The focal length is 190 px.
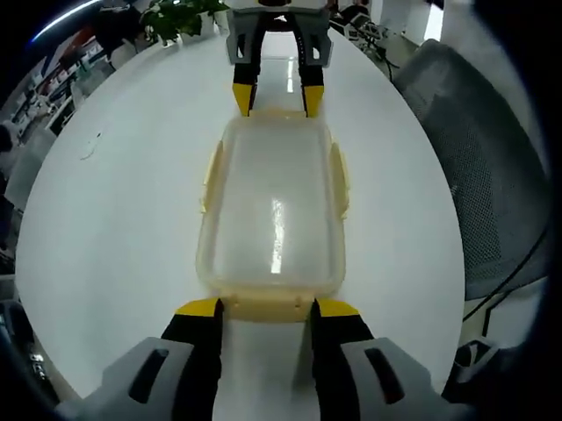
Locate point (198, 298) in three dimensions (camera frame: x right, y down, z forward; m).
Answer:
(-0.061, 0.067, 0.125)

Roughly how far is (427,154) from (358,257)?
0.177m

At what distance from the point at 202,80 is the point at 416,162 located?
0.361m

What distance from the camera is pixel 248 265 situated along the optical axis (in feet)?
0.437

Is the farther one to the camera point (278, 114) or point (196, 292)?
point (278, 114)

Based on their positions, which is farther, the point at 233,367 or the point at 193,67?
the point at 193,67

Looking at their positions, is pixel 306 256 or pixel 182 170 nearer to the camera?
pixel 306 256

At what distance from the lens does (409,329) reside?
0.106 m

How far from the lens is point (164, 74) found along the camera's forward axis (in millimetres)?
308

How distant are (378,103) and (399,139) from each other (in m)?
0.079

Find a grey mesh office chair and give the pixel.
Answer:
[479,167]

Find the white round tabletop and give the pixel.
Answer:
(114,218)

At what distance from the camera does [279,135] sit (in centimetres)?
18.1

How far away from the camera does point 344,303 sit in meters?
0.095

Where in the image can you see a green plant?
(176,15)

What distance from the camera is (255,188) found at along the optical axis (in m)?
0.158

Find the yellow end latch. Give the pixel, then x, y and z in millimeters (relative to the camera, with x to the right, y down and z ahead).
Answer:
(265, 305), at (-8, 61, 112)

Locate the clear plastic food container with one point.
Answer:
(273, 215)

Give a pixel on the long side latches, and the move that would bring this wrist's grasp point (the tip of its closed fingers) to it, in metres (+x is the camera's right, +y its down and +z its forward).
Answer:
(211, 175), offset (-0.057, -0.083, 0.034)

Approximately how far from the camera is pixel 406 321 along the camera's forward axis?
11.0 cm

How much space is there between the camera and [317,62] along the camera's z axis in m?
0.134

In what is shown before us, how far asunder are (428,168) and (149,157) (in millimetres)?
346

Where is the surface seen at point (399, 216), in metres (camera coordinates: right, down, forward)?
(0.113, 0.003, 0.146)
